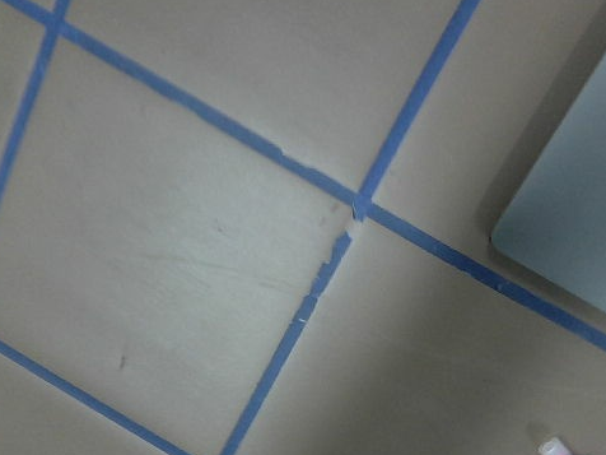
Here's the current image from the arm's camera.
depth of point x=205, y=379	17in.
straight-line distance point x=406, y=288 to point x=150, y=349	8in.
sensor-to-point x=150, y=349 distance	18in.
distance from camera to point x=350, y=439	17in.
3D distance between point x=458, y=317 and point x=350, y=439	5in.
